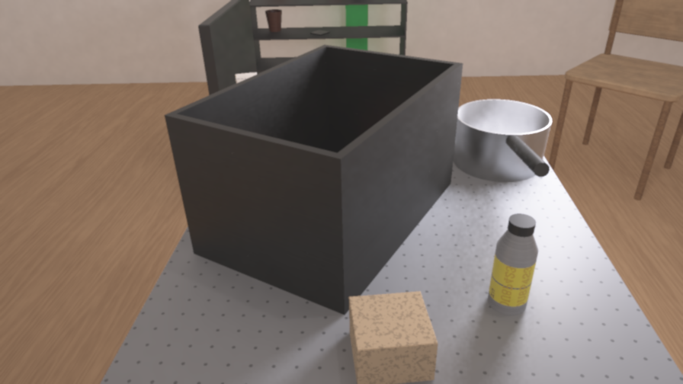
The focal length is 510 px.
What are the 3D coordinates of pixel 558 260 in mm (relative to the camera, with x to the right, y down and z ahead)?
(308, 98, 723)

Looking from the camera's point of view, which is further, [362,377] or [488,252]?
[488,252]

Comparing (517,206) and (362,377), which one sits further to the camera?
(517,206)

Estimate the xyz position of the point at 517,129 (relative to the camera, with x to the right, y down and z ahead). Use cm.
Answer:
(35.4, -12.6, 102.0)

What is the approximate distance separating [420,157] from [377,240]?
148 mm

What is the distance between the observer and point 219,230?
69.5 centimetres

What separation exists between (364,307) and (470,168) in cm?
45.7

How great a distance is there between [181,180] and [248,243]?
127mm

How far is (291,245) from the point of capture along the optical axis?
0.632 m

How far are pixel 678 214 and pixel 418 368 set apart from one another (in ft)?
6.405

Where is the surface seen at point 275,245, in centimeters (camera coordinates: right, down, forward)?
(-8.4, 6.8, 64.8)

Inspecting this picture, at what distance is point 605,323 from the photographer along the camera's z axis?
618 millimetres

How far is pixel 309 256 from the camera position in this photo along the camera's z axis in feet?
2.044

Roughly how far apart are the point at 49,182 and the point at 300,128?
1.950 m

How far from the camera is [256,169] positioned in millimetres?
602

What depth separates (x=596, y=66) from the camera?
220.2cm

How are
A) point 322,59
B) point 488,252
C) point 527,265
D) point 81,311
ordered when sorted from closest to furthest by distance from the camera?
1. point 527,265
2. point 488,252
3. point 322,59
4. point 81,311

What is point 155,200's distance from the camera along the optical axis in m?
2.206

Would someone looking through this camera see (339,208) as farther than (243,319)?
No

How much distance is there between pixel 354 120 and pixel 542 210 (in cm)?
36.5

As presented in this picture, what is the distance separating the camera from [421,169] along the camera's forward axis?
75.7cm

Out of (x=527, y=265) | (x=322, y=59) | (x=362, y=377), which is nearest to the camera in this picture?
(x=362, y=377)

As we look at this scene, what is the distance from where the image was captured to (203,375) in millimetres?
565
